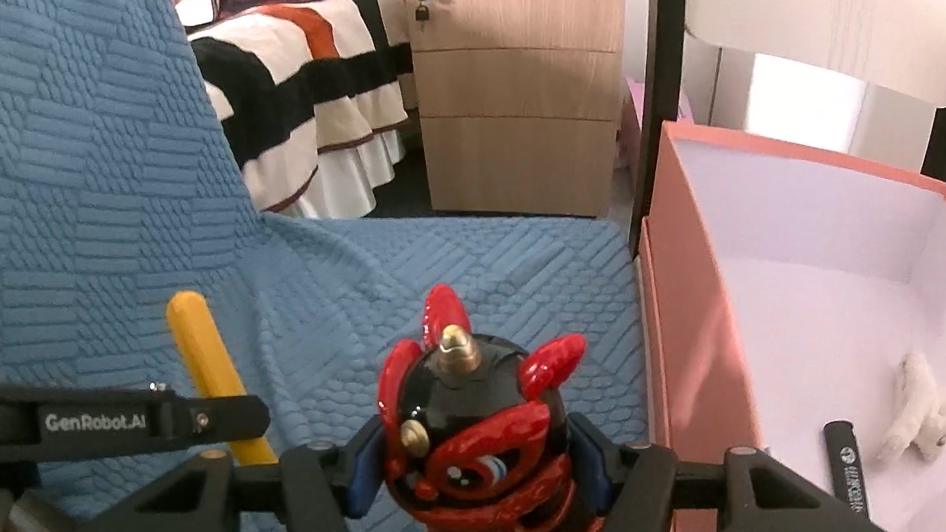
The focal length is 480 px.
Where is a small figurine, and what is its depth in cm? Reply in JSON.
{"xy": [472, 410], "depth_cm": 10.9}
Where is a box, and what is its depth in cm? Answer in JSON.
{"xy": [793, 269], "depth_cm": 36.9}
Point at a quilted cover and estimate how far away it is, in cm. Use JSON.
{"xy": [96, 195], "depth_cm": 27.9}
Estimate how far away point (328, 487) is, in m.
0.079
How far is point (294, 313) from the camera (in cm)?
37.7
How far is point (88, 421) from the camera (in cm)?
10.2
